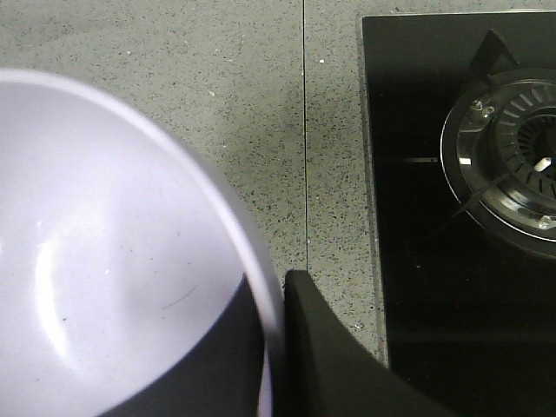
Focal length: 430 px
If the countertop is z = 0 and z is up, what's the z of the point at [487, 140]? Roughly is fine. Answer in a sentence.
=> It's 19 millimetres up.
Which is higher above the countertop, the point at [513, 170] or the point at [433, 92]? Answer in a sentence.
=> It's the point at [513, 170].
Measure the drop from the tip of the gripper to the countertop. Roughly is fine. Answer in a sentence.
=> The tips are 236 millimetres up.
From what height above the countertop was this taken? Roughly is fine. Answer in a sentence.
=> It's 358 millimetres up.
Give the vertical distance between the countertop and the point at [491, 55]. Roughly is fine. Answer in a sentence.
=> It's 36 millimetres up.
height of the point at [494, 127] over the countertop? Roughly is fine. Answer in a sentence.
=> Its height is 28 millimetres.
